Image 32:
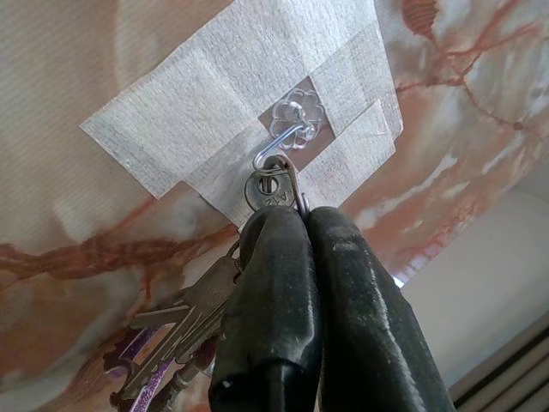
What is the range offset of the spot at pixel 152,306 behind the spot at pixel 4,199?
2.0 inches
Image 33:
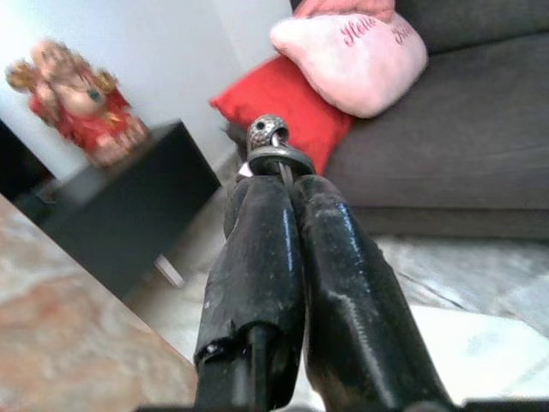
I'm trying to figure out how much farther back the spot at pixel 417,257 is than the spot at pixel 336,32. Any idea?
6.6 inches
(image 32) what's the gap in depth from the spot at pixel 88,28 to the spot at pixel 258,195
2.1 inches
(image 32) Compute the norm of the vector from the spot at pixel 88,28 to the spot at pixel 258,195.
3.0 inches
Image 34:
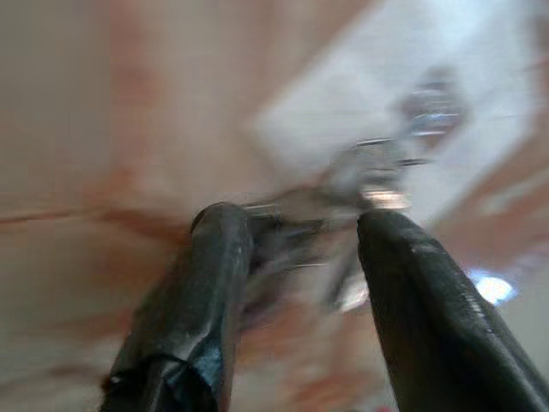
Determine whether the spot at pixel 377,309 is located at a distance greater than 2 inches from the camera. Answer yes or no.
yes
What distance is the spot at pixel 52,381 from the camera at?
5.6 inches
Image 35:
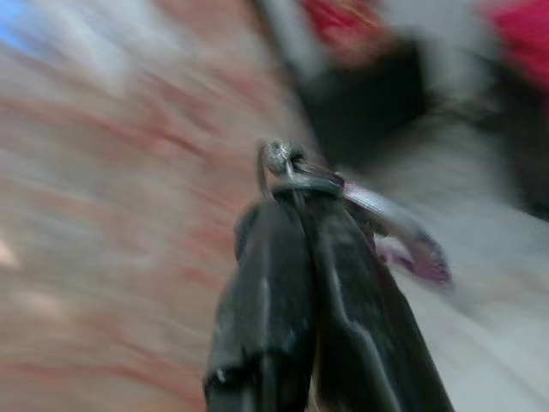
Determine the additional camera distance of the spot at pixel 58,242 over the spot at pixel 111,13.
2.5 inches
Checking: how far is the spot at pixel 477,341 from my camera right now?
31.8 inches
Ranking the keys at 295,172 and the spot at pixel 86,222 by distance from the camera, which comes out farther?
the spot at pixel 86,222
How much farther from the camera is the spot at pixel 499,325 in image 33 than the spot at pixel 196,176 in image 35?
11.7 inches
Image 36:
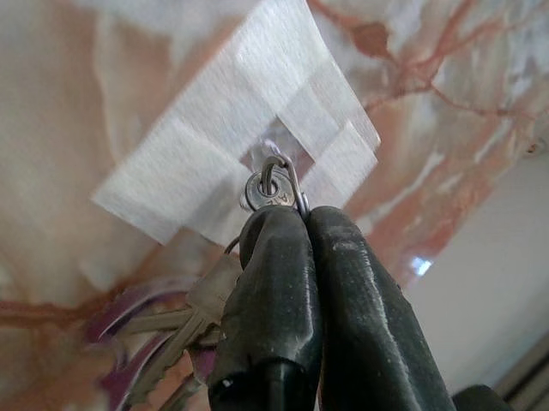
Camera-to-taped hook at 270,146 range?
5.6 inches
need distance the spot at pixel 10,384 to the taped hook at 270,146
5.2 inches
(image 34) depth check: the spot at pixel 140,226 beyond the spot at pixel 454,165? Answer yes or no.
no
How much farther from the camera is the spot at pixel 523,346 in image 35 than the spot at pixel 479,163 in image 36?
20.0 inches
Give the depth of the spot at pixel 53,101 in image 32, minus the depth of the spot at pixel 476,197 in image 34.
-3.9 inches
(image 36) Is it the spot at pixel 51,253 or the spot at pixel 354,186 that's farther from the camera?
the spot at pixel 354,186
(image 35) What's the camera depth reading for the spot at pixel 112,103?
16.8 inches
